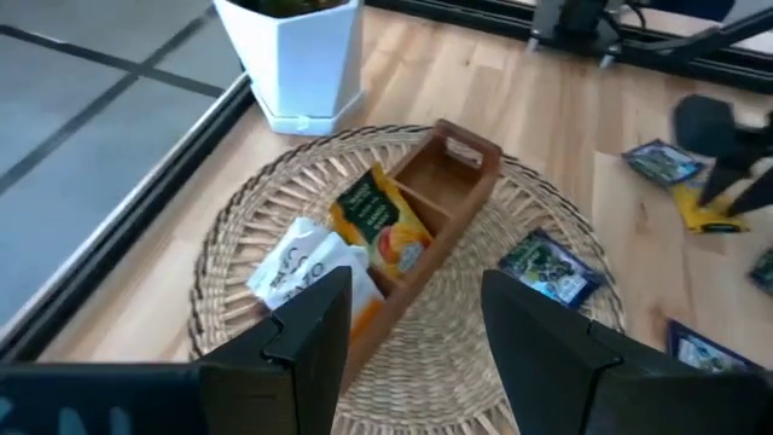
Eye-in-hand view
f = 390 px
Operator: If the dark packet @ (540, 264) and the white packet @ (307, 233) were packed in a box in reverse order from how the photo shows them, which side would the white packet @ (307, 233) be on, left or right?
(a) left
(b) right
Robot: b
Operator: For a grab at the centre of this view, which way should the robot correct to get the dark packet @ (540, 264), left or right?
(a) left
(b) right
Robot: b
